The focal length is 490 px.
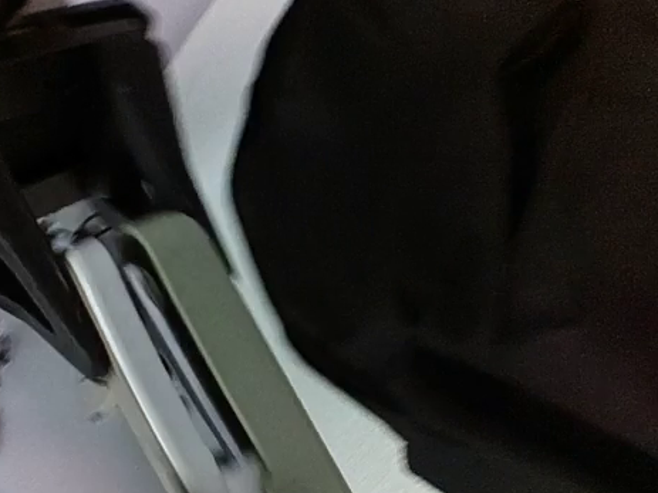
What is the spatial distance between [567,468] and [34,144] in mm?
227

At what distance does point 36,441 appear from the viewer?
54.4 cm

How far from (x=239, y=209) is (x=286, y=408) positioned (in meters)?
0.25

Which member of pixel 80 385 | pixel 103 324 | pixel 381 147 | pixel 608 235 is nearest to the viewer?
pixel 103 324

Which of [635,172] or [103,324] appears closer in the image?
[103,324]

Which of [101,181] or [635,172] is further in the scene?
[635,172]

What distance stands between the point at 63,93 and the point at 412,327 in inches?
7.11

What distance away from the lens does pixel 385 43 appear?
1.002 feet

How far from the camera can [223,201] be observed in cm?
46.8

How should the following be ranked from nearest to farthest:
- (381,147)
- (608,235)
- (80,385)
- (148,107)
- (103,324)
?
(103,324) < (148,107) < (608,235) < (381,147) < (80,385)

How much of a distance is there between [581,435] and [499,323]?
0.06 m

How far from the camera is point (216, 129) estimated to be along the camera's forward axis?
0.51 m

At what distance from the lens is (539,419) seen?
18.1 cm

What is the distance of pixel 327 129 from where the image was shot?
1.041ft

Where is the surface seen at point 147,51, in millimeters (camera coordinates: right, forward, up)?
(-53, 131, 59)

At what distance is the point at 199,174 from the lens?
0.50 meters

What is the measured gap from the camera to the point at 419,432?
221mm

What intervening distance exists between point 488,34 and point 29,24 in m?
0.24

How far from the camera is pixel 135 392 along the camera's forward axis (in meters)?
0.10

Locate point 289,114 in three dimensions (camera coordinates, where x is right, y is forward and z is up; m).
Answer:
(-0.027, 0.331, 0.092)

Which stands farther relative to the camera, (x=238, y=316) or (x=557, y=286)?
(x=557, y=286)

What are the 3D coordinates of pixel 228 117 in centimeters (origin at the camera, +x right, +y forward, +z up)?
(-10.6, 50.5, 13.9)

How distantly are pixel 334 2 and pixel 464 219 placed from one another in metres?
0.19
